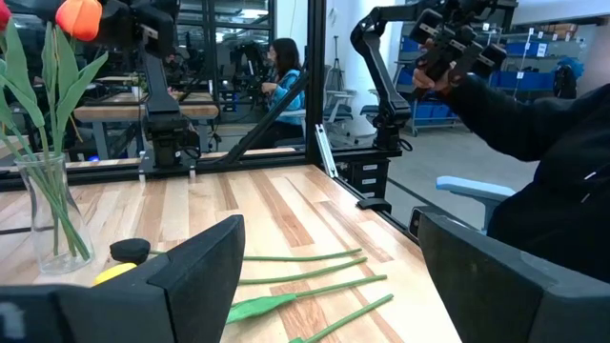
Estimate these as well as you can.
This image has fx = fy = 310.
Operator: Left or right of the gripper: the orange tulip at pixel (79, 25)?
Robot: Left.
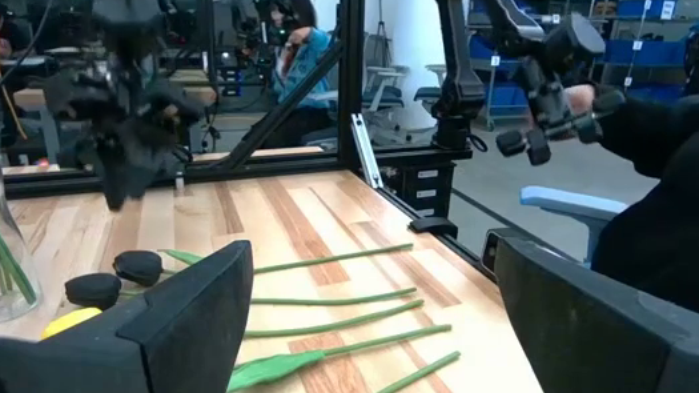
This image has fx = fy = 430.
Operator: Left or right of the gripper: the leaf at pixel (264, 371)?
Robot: Left.
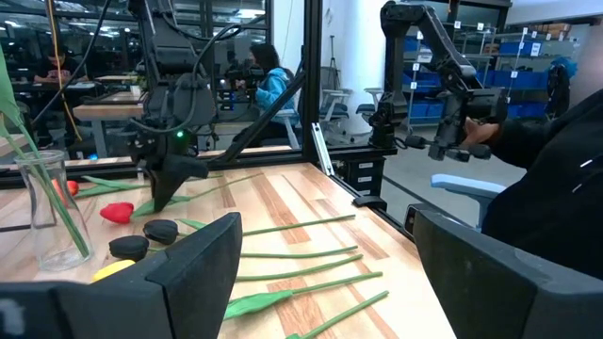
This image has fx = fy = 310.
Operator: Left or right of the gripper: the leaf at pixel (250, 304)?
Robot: Left.
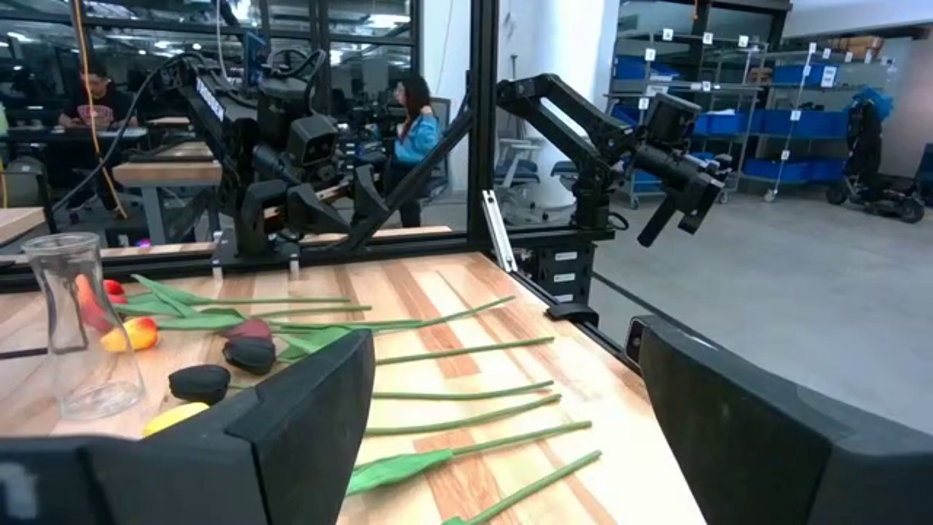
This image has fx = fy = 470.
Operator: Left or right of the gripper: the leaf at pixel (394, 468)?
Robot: Left.
